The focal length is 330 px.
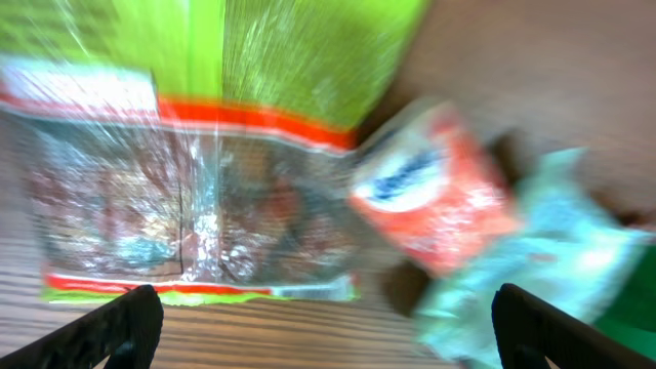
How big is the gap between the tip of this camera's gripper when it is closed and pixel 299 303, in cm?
9.9

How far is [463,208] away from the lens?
139 millimetres

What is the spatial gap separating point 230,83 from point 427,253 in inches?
4.26

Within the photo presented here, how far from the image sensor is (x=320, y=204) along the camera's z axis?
0.442 ft

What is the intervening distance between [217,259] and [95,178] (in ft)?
0.170

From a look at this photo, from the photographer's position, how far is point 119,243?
123 mm

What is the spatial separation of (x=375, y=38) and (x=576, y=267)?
5.85 inches

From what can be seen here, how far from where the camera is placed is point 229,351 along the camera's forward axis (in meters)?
0.191

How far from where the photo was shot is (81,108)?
10.4 cm

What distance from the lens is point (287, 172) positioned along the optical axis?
0.409ft

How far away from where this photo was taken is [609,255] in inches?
6.31

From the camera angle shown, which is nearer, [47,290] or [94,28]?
[94,28]

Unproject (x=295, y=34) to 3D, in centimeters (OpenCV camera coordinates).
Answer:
(-1.1, -4.8, 10.6)

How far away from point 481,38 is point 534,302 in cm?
11.6

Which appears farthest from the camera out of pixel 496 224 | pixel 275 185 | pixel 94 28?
pixel 496 224

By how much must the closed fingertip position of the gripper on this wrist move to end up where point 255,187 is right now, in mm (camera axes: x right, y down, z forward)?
(-26, -33, 29)

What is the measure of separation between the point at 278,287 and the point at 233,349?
0.245 ft

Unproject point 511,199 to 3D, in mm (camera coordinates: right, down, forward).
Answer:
(101, 8, 182)

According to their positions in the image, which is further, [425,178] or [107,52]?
[425,178]

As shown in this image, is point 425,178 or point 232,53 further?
point 425,178

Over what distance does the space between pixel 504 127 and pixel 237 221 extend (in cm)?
13.6

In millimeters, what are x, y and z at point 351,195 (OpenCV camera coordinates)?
(9, 4, 135)

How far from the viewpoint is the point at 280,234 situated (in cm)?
13.4

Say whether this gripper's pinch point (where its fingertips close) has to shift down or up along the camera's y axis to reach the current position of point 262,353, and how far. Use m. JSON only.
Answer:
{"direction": "down", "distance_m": 0.066}

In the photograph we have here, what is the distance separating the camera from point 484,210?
0.466ft

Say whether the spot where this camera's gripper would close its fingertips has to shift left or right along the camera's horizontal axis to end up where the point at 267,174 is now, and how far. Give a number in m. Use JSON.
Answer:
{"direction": "left", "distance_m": 0.022}

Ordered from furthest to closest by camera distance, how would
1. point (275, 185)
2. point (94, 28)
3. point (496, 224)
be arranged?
point (496, 224), point (275, 185), point (94, 28)
